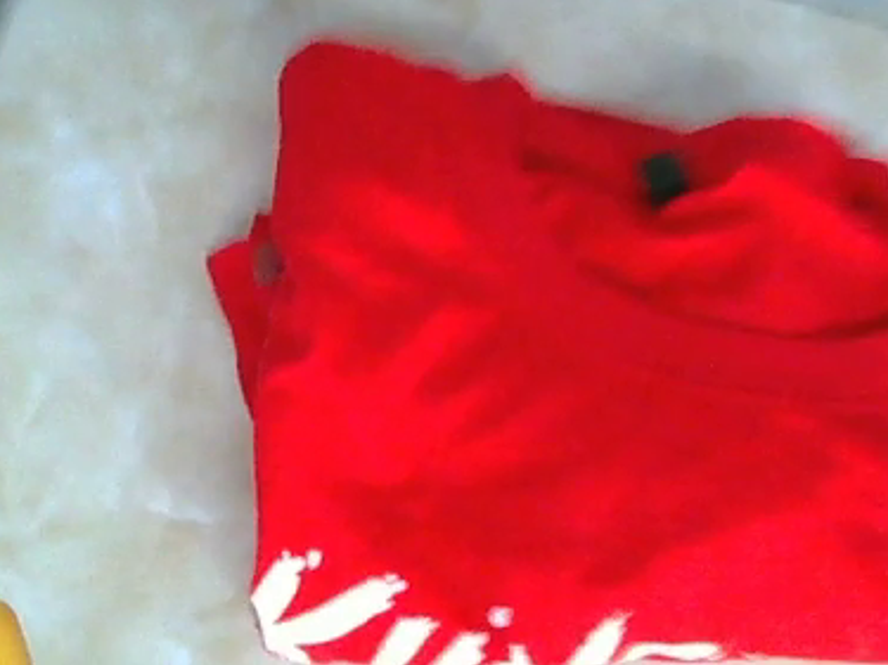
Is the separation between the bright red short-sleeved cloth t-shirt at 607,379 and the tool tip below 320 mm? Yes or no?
Yes.
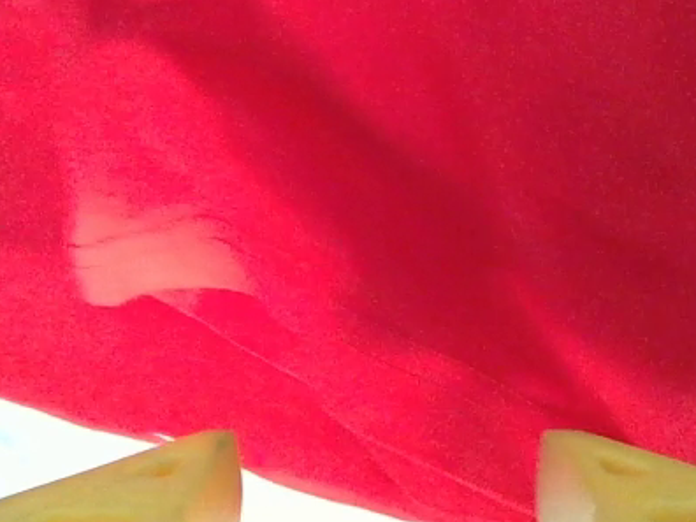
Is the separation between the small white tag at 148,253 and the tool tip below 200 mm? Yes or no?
Yes.
